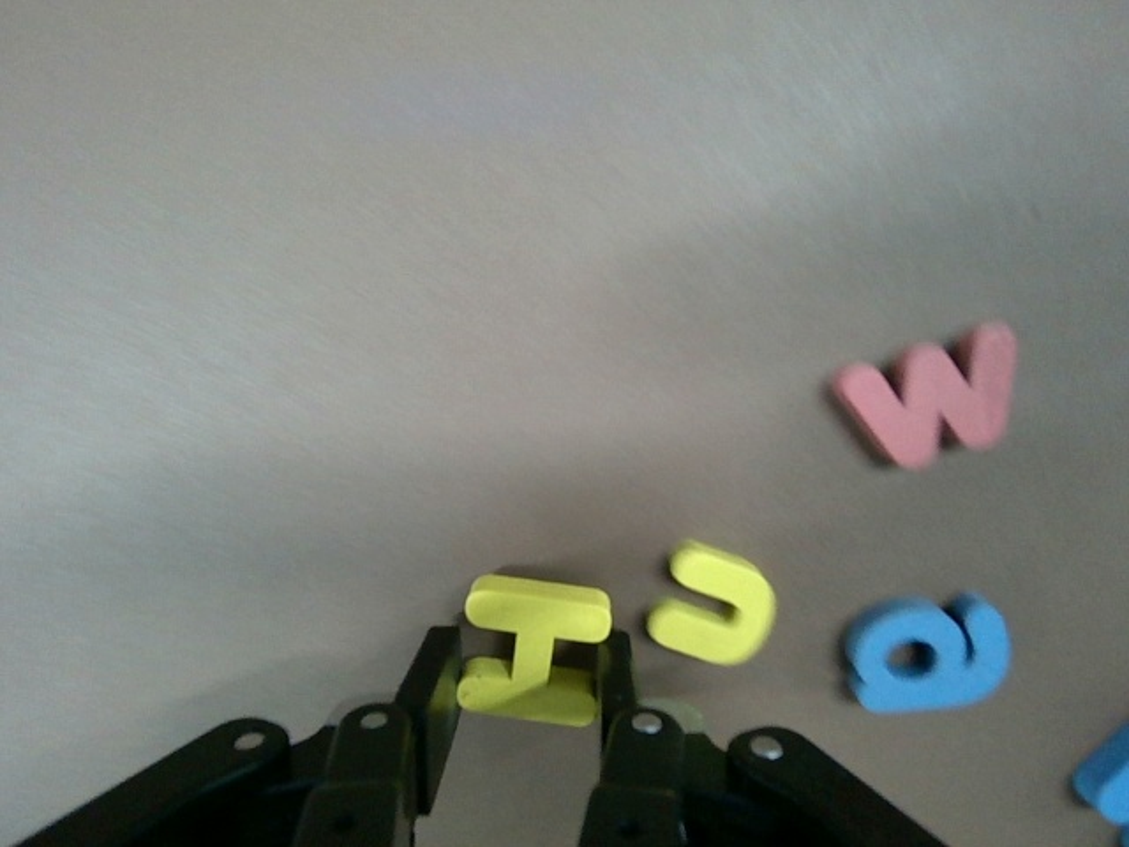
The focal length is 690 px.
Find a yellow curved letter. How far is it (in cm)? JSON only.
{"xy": [752, 611], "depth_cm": 15.0}
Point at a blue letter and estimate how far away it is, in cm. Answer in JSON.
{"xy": [925, 655], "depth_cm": 15.5}
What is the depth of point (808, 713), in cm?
16.2
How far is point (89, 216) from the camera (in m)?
0.15
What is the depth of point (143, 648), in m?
0.17
